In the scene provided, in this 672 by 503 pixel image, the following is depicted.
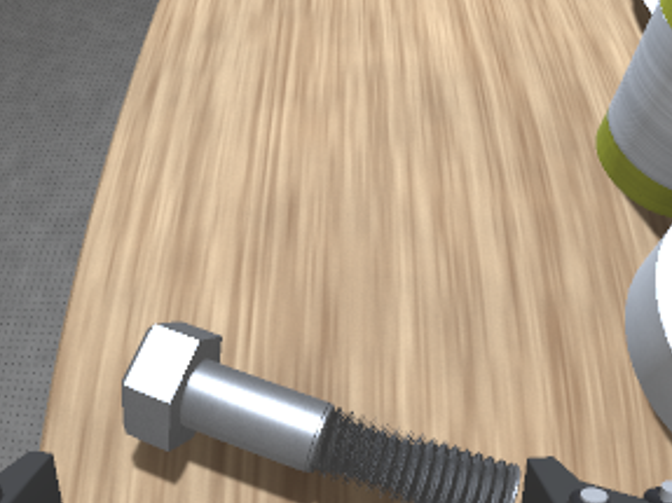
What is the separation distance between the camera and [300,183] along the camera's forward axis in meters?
0.221

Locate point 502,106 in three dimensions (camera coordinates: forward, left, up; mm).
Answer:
(246, -68, 60)

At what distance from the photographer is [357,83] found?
0.822 feet

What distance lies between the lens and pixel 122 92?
151.1 centimetres

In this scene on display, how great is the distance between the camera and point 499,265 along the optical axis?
0.205 metres

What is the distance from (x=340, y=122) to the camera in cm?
23.8

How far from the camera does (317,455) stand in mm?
151

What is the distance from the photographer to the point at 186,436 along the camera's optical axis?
0.540ft

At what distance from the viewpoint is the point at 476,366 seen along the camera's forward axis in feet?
0.609
